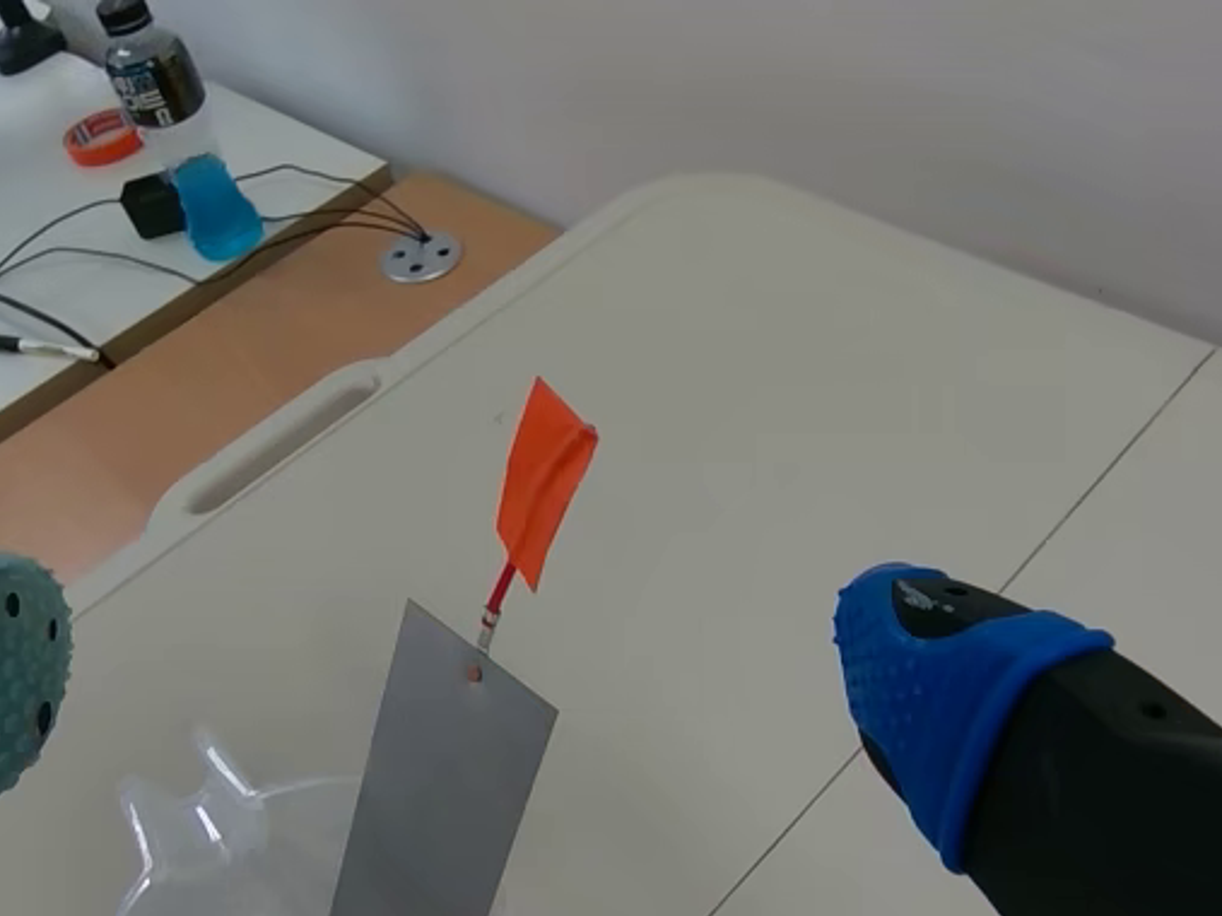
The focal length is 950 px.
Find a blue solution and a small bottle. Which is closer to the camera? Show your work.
Blue solution: pixel (222, 218), depth ≈ 88.6 cm
Small bottle: pixel (153, 73), depth ≈ 76.0 cm
Compare the depths: 76.0 < 88.6
Answer: small bottle
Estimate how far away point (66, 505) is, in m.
0.744
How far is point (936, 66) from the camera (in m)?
0.505
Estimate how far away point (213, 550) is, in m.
0.386
